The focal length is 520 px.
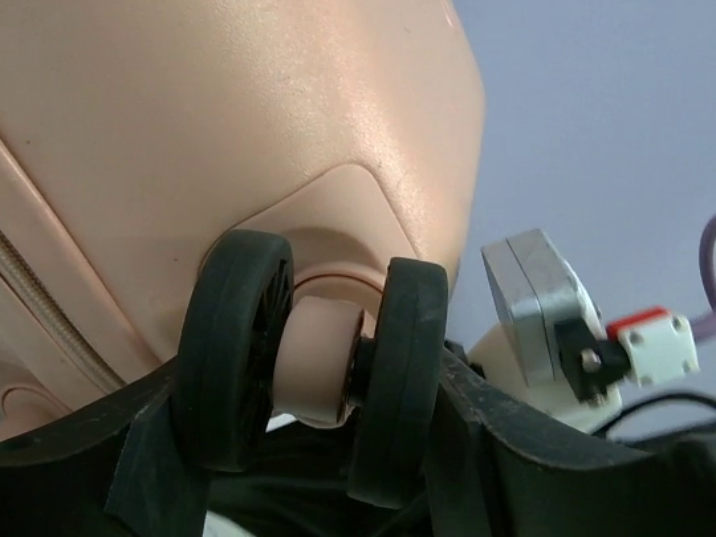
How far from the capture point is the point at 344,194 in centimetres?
15.8

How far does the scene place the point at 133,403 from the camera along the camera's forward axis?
3.69 inches

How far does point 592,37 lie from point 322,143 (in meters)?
0.808

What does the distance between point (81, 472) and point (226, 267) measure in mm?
56

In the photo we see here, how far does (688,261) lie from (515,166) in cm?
28.3

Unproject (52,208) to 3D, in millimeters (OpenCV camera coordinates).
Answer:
(-92, -18, 151)

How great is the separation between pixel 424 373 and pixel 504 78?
858 millimetres

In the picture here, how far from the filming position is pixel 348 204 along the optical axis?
0.159 meters

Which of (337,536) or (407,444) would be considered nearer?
(407,444)

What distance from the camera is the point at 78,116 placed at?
0.467 ft

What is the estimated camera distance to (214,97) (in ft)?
0.471

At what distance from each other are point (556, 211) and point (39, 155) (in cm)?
77.5

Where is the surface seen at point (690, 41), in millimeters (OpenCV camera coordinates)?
(461, -314, 739)

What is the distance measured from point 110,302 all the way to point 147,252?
0.021 metres

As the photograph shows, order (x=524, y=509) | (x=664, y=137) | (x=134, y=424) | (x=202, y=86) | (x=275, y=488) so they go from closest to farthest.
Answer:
(x=524, y=509) < (x=134, y=424) < (x=202, y=86) < (x=275, y=488) < (x=664, y=137)

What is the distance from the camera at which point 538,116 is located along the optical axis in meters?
0.833

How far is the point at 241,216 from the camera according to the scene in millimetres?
152

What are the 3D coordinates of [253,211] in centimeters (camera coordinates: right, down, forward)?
(-3.1, -1.7, 15.2)

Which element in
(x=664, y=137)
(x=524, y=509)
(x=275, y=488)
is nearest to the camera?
(x=524, y=509)

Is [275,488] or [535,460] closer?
[535,460]

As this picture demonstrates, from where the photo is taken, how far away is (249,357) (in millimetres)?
110

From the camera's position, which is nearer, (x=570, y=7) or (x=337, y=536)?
(x=337, y=536)

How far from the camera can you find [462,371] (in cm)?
11.4
